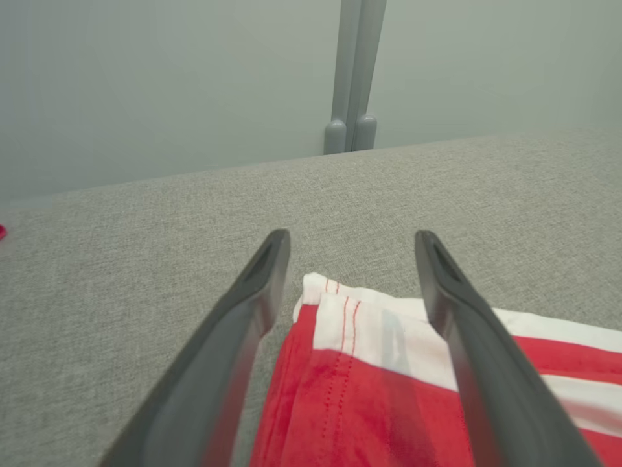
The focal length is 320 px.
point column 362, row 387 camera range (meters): 0.12
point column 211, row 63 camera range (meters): 0.43
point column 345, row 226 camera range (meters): 0.20
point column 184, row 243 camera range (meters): 0.19
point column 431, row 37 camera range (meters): 0.50
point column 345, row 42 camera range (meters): 0.47
